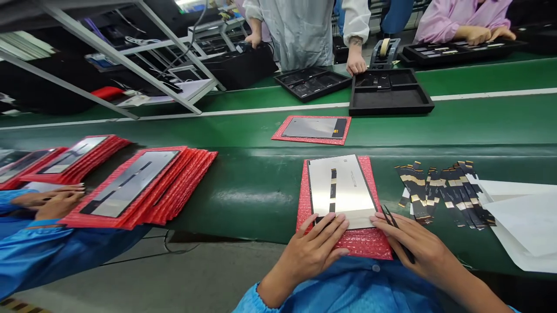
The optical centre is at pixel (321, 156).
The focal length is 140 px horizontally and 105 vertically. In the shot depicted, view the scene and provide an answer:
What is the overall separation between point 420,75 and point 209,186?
3.472 ft

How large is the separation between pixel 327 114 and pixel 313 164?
325 millimetres

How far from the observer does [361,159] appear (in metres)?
0.386

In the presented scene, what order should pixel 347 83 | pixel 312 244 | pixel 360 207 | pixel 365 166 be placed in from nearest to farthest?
pixel 312 244 < pixel 360 207 < pixel 365 166 < pixel 347 83

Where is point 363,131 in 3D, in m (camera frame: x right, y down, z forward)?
(0.148, -0.116, 0.483)

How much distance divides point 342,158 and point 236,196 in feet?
1.128

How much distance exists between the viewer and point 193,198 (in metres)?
0.423

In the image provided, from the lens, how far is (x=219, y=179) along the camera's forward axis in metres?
0.448

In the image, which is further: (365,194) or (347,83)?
(347,83)

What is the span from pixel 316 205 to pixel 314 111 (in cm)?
48.2

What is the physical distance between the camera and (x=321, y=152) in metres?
0.437

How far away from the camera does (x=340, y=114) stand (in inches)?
22.12

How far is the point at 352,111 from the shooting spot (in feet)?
1.814

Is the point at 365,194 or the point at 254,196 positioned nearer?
the point at 365,194

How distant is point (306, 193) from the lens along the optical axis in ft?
1.158

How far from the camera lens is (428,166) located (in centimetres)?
36.2

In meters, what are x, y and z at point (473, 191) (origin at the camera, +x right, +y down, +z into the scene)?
(0.347, 0.109, 0.310)

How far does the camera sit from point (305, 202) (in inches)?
13.36

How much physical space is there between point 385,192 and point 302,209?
21.0cm

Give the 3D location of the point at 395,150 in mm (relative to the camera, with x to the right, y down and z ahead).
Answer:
(217, -18, 402)

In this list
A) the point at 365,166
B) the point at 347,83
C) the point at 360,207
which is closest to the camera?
the point at 360,207

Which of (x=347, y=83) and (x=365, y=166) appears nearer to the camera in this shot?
(x=365, y=166)

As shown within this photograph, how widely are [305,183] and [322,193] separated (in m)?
0.059
